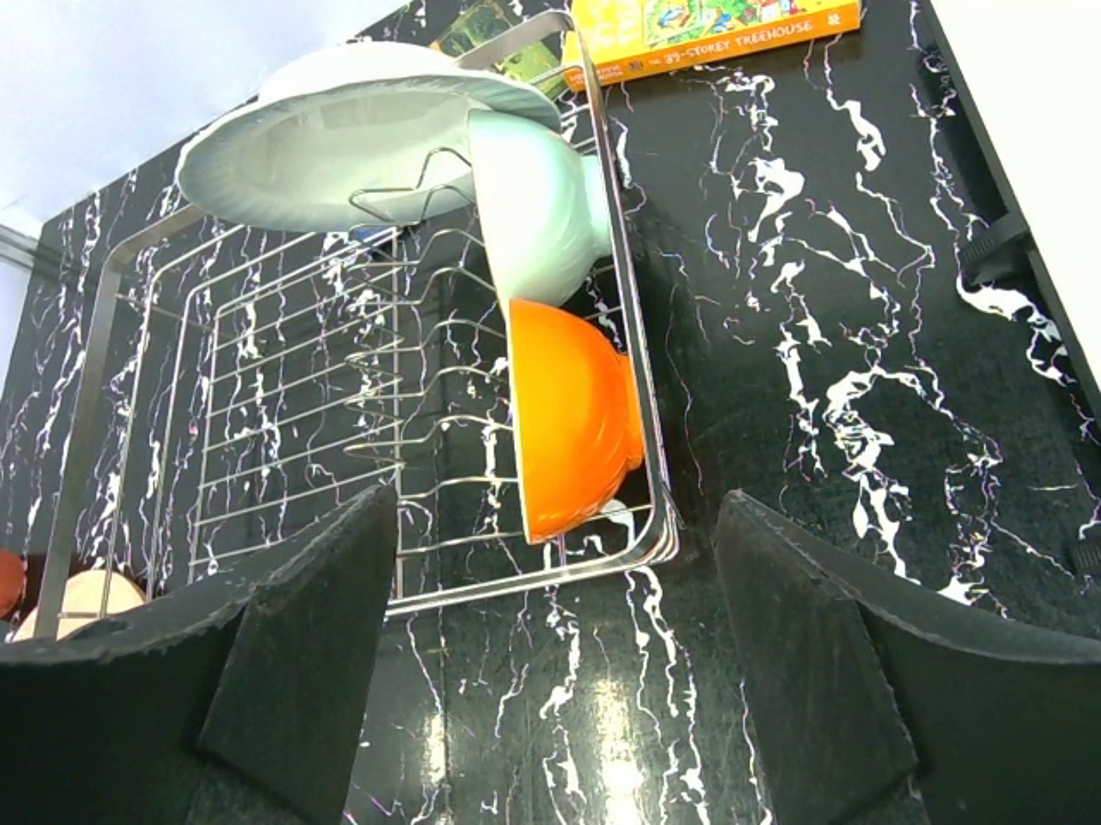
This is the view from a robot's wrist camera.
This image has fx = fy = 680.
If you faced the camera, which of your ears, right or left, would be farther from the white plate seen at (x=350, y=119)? left
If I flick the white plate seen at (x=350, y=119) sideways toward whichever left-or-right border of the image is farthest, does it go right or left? right
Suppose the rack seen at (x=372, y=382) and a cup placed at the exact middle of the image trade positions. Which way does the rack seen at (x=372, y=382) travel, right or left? right
